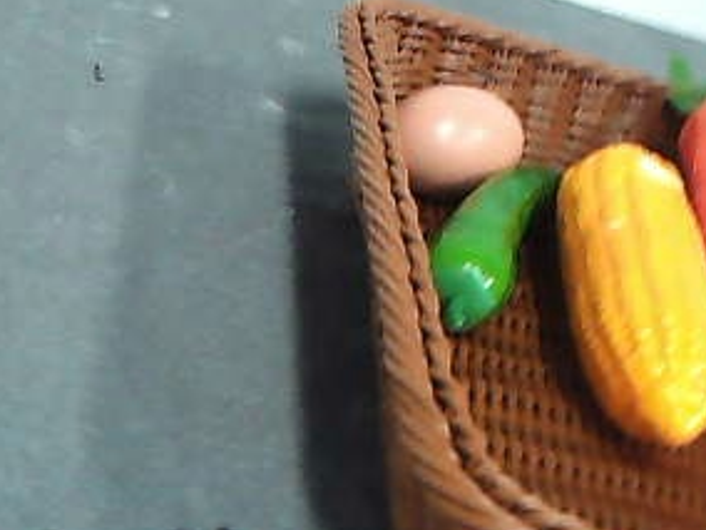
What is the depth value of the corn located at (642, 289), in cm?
~36.2 cm.
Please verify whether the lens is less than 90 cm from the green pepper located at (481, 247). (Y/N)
Y.
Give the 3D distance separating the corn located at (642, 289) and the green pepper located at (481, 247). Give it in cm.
~5.0 cm.
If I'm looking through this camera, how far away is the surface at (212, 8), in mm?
~563 mm.
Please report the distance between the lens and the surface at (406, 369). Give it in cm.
~26.3 cm.
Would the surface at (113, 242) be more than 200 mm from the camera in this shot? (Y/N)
Y.
